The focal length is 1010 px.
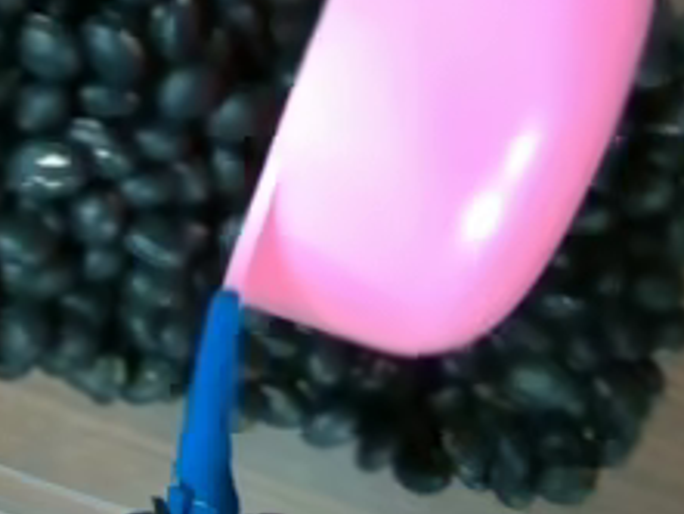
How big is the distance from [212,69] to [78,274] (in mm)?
35

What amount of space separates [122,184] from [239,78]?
2.3cm

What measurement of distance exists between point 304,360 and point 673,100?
7.3cm

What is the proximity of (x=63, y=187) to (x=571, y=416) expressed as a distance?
92 millimetres

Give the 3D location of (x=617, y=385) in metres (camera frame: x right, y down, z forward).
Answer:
(0.044, 0.021, 0.174)

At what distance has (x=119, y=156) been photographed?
0.455ft

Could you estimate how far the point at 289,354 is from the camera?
16.6 centimetres

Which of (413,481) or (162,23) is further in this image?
(413,481)

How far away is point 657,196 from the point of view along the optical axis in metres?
0.17

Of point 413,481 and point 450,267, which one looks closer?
point 450,267

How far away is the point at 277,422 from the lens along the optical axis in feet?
0.56

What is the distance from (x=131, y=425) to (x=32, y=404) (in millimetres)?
20

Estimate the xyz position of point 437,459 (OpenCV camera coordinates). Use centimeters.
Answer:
(1.5, 3.3, 17.0)

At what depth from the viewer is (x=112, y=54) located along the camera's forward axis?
13.3 centimetres

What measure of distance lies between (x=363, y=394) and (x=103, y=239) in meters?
0.05

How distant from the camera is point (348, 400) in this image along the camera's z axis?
0.17 m

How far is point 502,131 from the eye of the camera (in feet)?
0.42

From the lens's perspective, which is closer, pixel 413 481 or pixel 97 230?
pixel 97 230

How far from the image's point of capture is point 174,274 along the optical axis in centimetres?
14.8

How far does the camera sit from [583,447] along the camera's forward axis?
0.17m

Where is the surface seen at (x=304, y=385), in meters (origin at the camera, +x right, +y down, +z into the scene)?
(-0.007, 0.021, 0.168)
